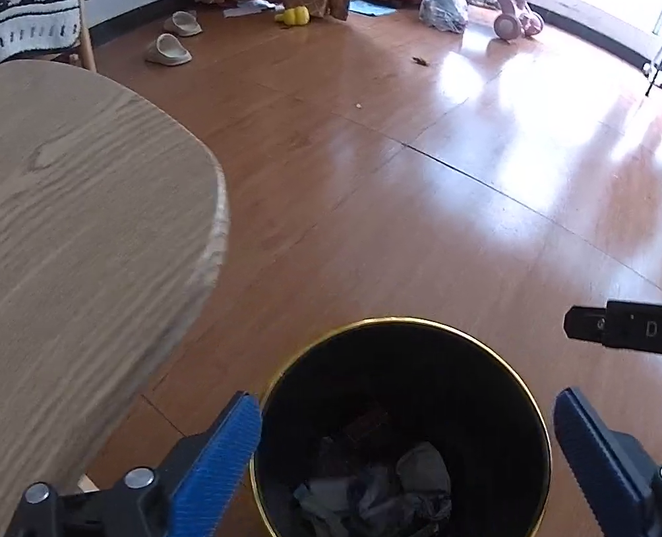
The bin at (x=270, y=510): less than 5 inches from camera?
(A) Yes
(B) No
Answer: (B) No
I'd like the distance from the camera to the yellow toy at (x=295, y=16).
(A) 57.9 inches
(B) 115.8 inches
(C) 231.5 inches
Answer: (A) 57.9 inches
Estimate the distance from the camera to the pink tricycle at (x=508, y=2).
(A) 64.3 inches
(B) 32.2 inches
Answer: (A) 64.3 inches
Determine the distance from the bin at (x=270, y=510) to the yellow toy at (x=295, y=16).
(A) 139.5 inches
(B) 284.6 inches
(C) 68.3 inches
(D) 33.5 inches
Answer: (C) 68.3 inches
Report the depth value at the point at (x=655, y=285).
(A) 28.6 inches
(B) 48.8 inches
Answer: (A) 28.6 inches
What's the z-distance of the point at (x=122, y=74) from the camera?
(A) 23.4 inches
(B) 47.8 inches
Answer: (B) 47.8 inches
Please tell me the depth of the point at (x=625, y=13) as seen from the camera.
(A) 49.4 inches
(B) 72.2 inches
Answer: (B) 72.2 inches
